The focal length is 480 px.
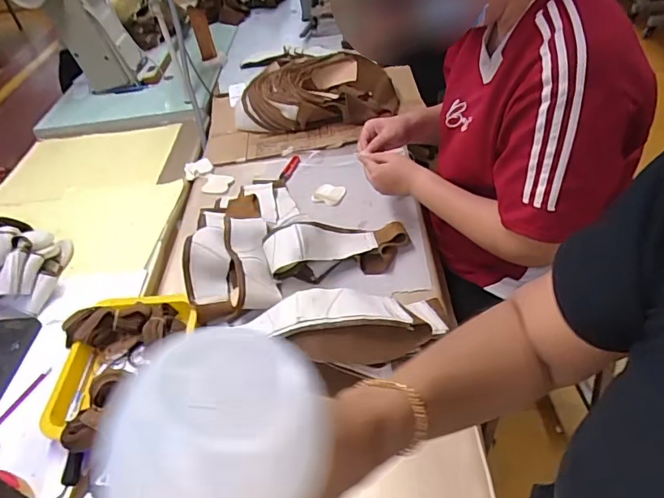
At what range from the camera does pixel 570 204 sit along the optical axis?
67.3 cm

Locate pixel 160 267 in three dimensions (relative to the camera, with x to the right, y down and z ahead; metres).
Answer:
(-0.364, 0.039, 1.029)

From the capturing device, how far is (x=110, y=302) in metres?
0.842

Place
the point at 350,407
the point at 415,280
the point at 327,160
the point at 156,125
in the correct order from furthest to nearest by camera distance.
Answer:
the point at 156,125
the point at 327,160
the point at 415,280
the point at 350,407

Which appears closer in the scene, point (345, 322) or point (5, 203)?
point (345, 322)

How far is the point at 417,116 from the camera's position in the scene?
3.283 feet

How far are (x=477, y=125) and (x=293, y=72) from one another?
63.4 centimetres

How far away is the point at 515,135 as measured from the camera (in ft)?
2.220

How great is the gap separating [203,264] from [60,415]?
318mm

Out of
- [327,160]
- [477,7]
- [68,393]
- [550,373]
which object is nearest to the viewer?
[550,373]

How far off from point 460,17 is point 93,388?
977mm

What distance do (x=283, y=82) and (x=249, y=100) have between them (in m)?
0.102

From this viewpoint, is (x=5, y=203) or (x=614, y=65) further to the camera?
(x=5, y=203)

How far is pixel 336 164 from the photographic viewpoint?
1146mm

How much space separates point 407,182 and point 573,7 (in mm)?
358

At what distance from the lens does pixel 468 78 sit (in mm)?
873

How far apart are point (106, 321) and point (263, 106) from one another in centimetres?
67.9

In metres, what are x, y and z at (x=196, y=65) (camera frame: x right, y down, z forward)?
(-0.412, -0.558, 1.476)

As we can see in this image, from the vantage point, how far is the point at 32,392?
30.93 inches

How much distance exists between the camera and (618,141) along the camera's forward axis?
2.129ft

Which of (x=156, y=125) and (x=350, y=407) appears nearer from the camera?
(x=350, y=407)

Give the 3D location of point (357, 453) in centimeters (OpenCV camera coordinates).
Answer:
(1.3, 10.4, 24.5)

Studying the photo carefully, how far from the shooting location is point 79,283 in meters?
0.947
